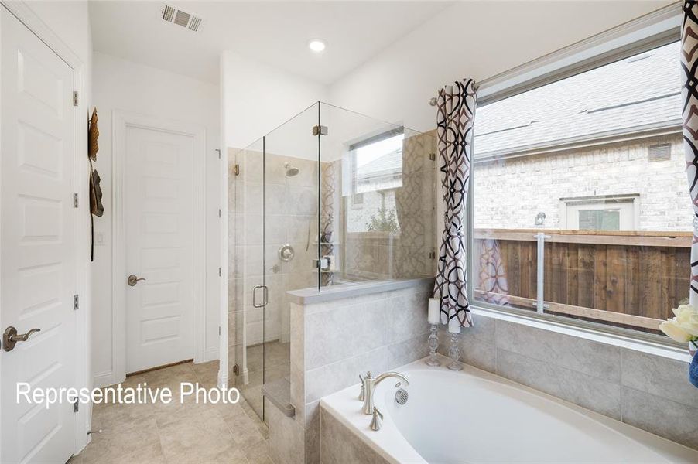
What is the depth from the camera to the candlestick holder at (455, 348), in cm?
191.4
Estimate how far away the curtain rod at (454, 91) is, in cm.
201.4
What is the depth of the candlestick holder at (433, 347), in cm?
198.1
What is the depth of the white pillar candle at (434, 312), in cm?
192.1
